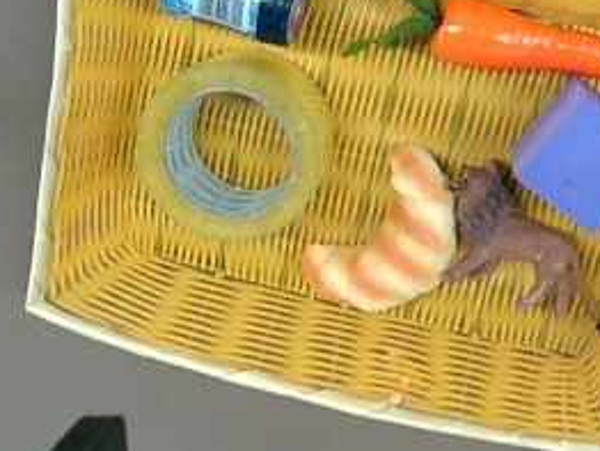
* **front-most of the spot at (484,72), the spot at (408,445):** spot at (484,72)
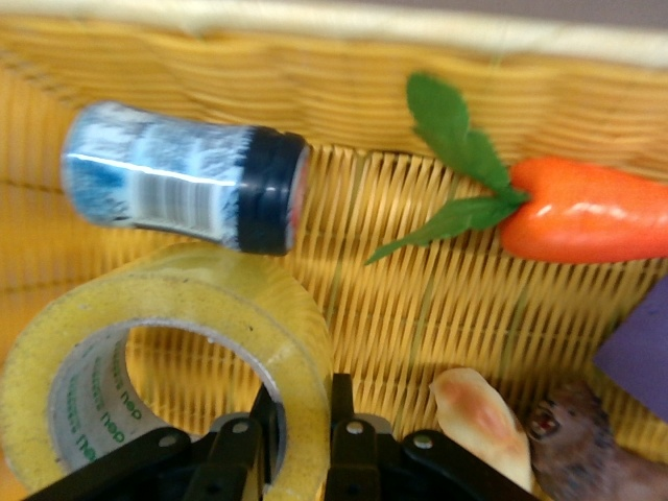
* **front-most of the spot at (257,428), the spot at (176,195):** spot at (257,428)
